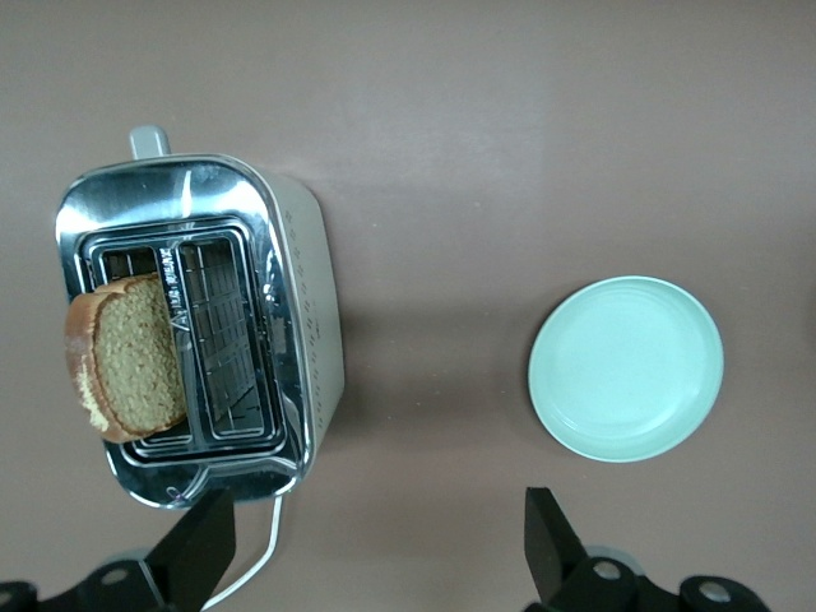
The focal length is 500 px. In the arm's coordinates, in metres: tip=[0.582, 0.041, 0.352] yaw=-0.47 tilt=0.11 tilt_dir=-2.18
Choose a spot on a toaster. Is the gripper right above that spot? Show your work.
Toaster: at (231, 235)
Going straight down, the gripper lands at: (407, 303)
Offset right in the picture ≈ -0.108 m
Offset up in the picture ≈ 0.081 m
Picture right, in the arm's axes = (cos(yaw), sin(yaw)) = (cos(-0.47), sin(-0.47)) = (0.892, -0.453)
Picture up, in the arm's axes = (-sin(yaw), cos(yaw)) = (0.453, 0.892)
Move = offset right × picture right + offset up × picture up = -0.108 × (0.892, -0.453) + 0.081 × (0.453, 0.892) = (-0.060, 0.121) m
Goal = tip + move = (0.582, 0.041) + (-0.060, 0.121) = (0.522, 0.162) m
Length of the move = √((-0.060)² + 0.121²) = 0.135 m
Lined up (within 0.02 m)? 0.135 ≥ 0.02, so no
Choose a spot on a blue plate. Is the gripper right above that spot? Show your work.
Blue plate: at (627, 356)
Going straight down, the gripper lands at: (407, 303)
Offset right in the picture ≈ 0.231 m
Offset up in the picture ≈ -0.060 m
Picture right, in the arm's axes = (cos(yaw), sin(yaw)) = (cos(-0.47), sin(-0.47)) = (0.892, -0.453)
Picture up, in the arm's axes = (-sin(yaw), cos(yaw)) = (0.453, 0.892)
Move = offset right × picture right + offset up × picture up = 0.231 × (0.892, -0.453) + (-0.060) × (0.453, 0.892) = (0.179, -0.158) m
Goal = tip + move = (0.582, 0.041) + (0.179, -0.158) = (0.761, -0.117) m
Length of the move = √(0.179² + (-0.158)²) = 0.239 m
Lined up (within 0.02 m)? 0.239 ≥ 0.02, so no
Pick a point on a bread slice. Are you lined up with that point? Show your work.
Bread slice: at (120, 353)
Going straight down, the gripper lands at: (407, 303)
Offset right in the picture ≈ -0.177 m
Offset up in the picture ≈ 0.009 m (measured in the arm's xy plane; from this camera angle, the point appears below the landing spot)
Picture right, in the arm's axes = (cos(yaw), sin(yaw)) = (cos(-0.47), sin(-0.47)) = (0.892, -0.453)
Picture up, in the arm's axes = (-sin(yaw), cos(yaw)) = (0.453, 0.892)
Move = offset right × picture right + offset up × picture up = -0.177 × (0.892, -0.453) + 0.009 × (0.453, 0.892) = (-0.154, 0.088) m
Goal = tip + move = (0.582, 0.041) + (-0.154, 0.088) = (0.428, 0.129) m
Length of the move = √((-0.154)² + 0.088²) = 0.177 m
Lined up (within 0.02 m)? 0.177 ≥ 0.02, so no
